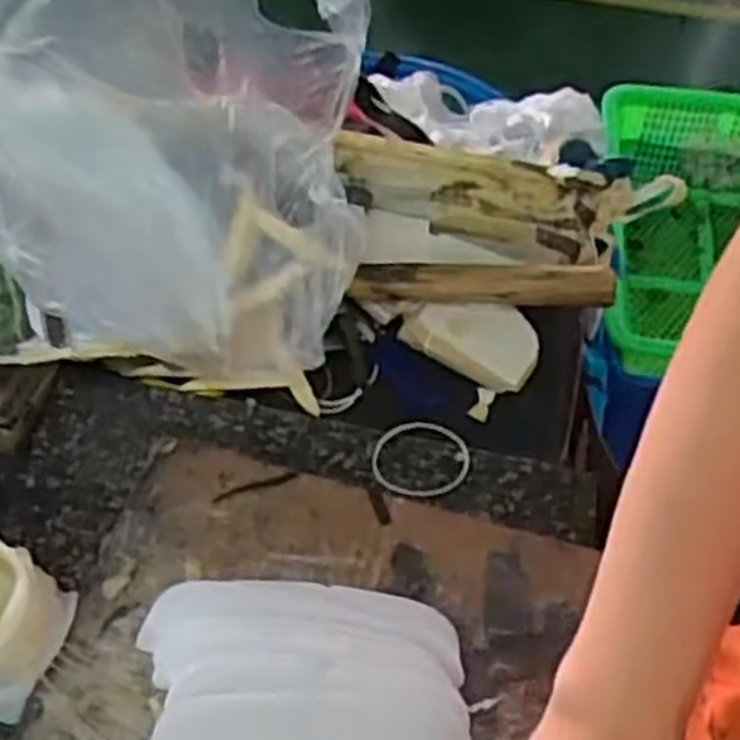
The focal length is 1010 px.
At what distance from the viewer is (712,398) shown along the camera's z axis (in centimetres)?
39.5

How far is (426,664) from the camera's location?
0.53 metres

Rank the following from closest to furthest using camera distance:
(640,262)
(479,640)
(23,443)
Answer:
(479,640), (23,443), (640,262)

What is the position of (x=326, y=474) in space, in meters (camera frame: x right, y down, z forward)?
(-0.027, 0.064, 0.618)

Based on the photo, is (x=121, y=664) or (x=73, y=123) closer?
(x=121, y=664)

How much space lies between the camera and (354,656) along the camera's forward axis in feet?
1.71

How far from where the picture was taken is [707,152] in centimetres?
120.7

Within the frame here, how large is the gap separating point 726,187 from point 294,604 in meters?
0.91

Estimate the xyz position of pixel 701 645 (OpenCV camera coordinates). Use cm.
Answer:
(13.2, 11.1, 40.9)

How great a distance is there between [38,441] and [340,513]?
19.1 centimetres

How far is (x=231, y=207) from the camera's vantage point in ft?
2.12

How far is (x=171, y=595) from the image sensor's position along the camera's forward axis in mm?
539

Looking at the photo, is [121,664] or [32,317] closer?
[121,664]

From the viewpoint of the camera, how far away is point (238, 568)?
0.56 m

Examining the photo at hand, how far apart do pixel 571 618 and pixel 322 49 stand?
0.37 meters

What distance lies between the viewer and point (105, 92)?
0.61 m

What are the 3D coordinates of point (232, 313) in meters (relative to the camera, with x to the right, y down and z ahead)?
(-0.089, -0.036, 0.648)

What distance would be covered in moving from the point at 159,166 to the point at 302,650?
308mm

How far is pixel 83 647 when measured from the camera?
0.53m

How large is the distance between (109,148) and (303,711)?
350mm

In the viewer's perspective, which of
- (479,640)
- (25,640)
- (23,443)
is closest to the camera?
(25,640)

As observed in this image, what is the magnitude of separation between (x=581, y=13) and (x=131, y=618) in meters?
1.85

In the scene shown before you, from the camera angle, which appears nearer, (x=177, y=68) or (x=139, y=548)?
(x=139, y=548)
